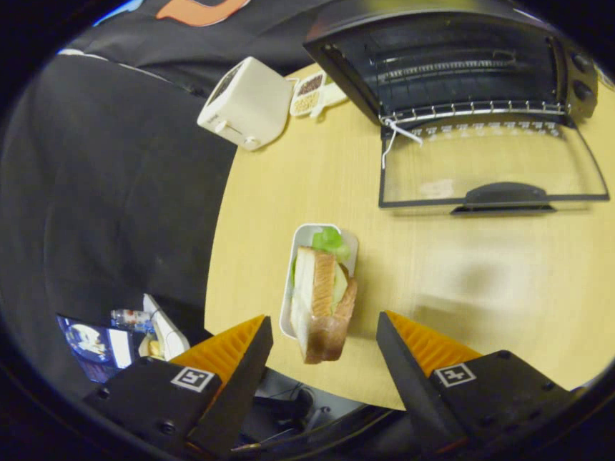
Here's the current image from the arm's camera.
> From where this photo was taken, how far away is the white toaster at x=247, y=103?
0.344 m
> Along the viewing direction, how far away is the sandwich at x=322, y=303?
0.152 m
> Check if the spot at pixel x=458, y=109 is closer to camera than the spot at pixel x=226, y=269. True or false?
True
> Based on this photo, what's the distance between the white toaster at x=247, y=103 and the sandwich at x=322, y=303?
0.392 m
